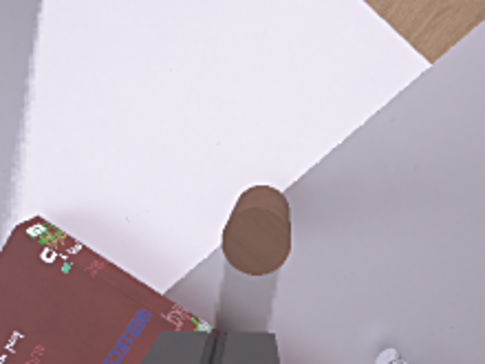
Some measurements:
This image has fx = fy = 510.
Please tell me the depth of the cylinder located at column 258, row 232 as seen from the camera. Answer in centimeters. The depth is 20.7 cm.
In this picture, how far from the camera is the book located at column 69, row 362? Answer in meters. The book located at column 69, row 362 sits about 0.261 m away.
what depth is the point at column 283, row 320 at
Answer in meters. The camera is 0.274 m from the point at column 283, row 320.
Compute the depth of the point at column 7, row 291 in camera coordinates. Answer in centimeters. Depth: 25.8 cm.
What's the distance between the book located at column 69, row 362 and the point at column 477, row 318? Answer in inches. About 8.7 in.
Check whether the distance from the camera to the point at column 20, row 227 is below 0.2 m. no
